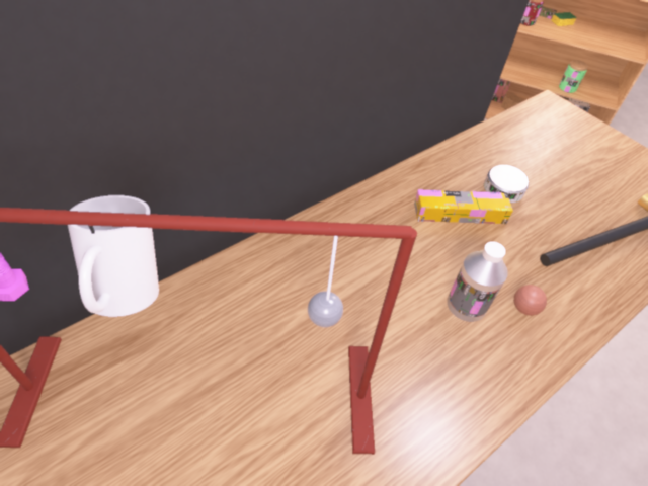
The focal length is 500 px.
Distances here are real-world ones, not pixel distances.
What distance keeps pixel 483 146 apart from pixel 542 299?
0.457 meters

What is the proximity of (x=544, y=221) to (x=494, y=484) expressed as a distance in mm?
864

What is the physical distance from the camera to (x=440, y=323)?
82.5 centimetres

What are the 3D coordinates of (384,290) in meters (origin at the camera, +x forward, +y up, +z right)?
(0.861, -0.081, 0.104)

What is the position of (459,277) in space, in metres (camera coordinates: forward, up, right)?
(0.795, -0.056, 0.216)

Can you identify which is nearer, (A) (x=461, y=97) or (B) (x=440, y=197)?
(B) (x=440, y=197)

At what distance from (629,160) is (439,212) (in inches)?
21.09

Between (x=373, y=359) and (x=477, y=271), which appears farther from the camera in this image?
(x=477, y=271)

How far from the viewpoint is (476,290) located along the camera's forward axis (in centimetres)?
76.8

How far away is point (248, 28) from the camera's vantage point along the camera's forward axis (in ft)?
2.653

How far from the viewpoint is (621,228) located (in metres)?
0.965

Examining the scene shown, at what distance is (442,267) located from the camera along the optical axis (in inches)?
35.54

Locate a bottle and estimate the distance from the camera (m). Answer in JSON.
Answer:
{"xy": [478, 282], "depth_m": 0.756}

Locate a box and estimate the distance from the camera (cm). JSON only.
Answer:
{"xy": [463, 207], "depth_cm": 95.3}

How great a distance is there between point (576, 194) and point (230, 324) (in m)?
0.771

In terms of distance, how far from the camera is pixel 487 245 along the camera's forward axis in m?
0.745

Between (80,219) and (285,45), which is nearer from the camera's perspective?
(80,219)

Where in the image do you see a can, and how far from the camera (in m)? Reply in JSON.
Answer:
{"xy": [506, 182], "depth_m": 1.014}

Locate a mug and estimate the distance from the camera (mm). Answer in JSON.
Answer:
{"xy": [114, 260], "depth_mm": 470}

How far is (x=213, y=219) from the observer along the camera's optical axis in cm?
43.9

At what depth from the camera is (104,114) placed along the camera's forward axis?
0.749 m
